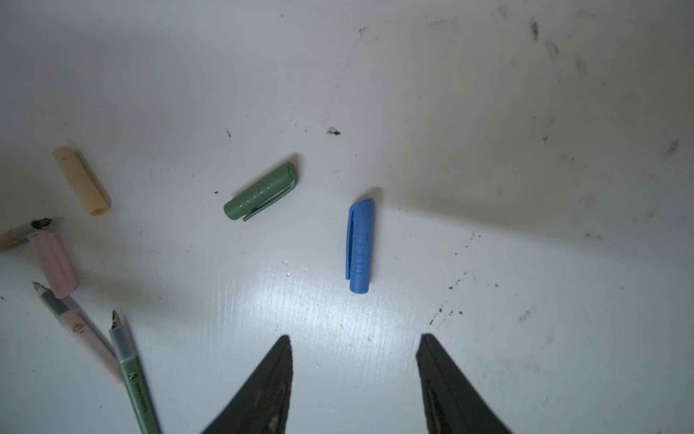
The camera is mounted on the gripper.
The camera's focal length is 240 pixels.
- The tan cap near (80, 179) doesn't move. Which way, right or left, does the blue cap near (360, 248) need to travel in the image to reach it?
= left
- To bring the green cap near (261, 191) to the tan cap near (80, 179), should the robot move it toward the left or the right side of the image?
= left
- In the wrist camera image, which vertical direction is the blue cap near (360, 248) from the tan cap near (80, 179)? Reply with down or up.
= down
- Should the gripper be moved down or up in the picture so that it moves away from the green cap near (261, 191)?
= down
